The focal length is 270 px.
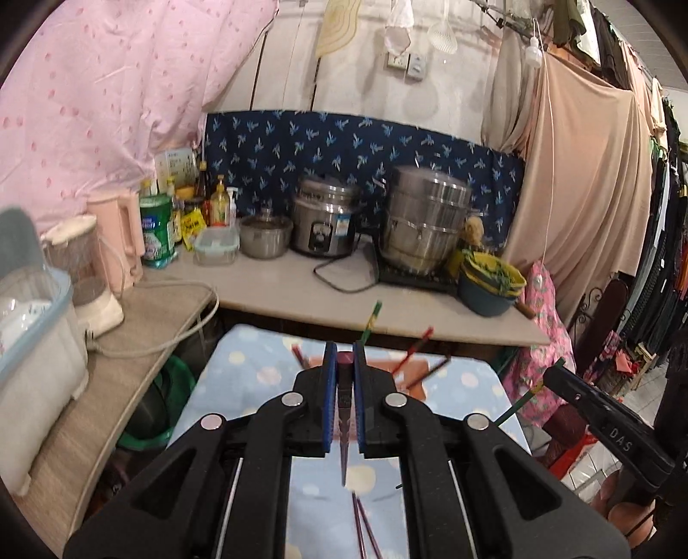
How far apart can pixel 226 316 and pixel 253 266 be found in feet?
0.594

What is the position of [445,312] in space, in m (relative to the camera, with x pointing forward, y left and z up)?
(0.759, -0.306, -0.103)

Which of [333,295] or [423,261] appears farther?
[423,261]

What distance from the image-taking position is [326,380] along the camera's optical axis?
0.091 metres

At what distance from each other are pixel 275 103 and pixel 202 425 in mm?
1277

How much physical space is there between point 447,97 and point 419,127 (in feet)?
0.926

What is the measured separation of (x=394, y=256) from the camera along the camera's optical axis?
84.3 cm

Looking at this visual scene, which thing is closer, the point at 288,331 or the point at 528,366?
the point at 288,331

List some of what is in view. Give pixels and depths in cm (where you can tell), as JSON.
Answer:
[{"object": "basket", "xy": [414, 389]}, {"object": "dark red chopstick", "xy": [345, 435]}, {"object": "counter", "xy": [293, 293], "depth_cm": 71.4}, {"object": "white appliance", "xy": [86, 275]}, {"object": "blue tablecloth", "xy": [253, 366], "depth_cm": 49.3}, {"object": "steel steamer pot", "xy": [425, 223], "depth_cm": 74.6}]

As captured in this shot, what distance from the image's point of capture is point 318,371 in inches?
3.87

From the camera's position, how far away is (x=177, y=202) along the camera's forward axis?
78.6 centimetres

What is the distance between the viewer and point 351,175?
1042 mm

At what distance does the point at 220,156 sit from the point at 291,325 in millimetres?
873

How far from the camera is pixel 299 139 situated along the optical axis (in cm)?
97.2

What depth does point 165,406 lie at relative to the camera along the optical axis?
1.833 feet

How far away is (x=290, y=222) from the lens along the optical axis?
0.885 metres

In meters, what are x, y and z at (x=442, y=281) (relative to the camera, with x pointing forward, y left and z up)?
(0.843, -0.327, -0.010)

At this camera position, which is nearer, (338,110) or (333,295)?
(333,295)
